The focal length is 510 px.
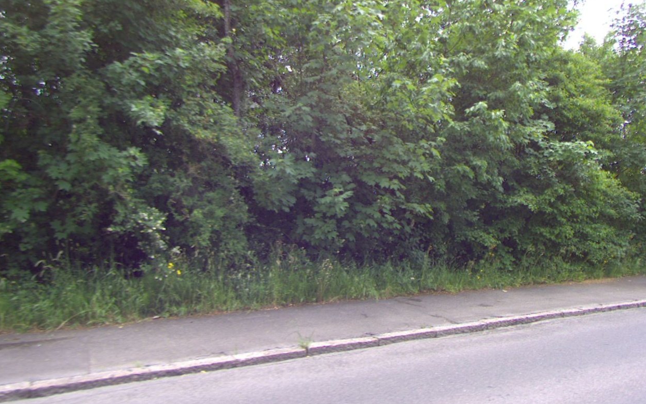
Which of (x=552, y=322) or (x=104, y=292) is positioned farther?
(x=552, y=322)

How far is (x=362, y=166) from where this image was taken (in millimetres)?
9119

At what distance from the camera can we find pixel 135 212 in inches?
254

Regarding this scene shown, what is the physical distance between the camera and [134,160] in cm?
607

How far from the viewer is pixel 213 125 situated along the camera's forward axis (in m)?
7.21

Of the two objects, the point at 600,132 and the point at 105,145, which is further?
the point at 600,132

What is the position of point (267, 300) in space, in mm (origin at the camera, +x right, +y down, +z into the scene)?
(-819, 1402, 7490)

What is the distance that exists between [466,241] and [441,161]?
2416 mm

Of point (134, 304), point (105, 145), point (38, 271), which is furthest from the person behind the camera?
point (38, 271)

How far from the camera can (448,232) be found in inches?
428

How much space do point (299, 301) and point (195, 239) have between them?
1.80 meters

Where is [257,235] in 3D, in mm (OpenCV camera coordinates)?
(-1164, 567, 8946)

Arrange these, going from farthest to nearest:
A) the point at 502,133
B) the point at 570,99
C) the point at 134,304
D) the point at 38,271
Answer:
the point at 570,99, the point at 502,133, the point at 38,271, the point at 134,304

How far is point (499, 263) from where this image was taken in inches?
429

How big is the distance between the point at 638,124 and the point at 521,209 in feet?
19.5

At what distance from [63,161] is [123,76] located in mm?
1294

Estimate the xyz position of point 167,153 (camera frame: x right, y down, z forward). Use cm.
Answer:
(-228, -68, 736)

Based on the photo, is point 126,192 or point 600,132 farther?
point 600,132

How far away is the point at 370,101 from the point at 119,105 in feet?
15.6

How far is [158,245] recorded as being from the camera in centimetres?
686

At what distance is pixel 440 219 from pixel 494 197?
4.96 feet

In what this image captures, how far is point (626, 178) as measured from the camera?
14.0 m

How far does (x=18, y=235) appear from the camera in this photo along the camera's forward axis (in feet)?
20.5
